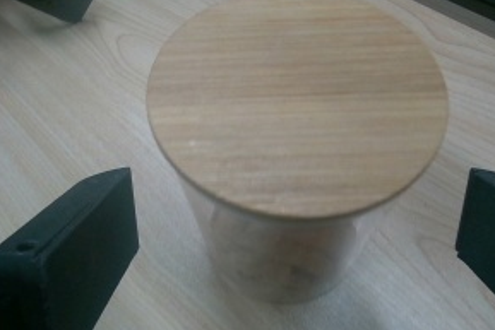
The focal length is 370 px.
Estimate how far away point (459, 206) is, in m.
0.132
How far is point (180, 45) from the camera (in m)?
0.074
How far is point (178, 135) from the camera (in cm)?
6.2
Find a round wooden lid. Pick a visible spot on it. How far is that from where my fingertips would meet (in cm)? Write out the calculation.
Where the fingertips would meet: pixel (292, 187), depth ≈ 11.2 cm
Round wooden lid: pixel (297, 98), depth ≈ 6.6 cm
Forward = object depth − fingertip depth = 6.6 − 11.2 = -4.6 cm
Right of the fingertips ≈ -0.3 cm
Down from the fingertips ≈ -1.9 cm
Straight-line distance = √(forward² + right² + down²) = √((-4.6)² + (-0.3)² + (-1.9)²) = 5.0 cm
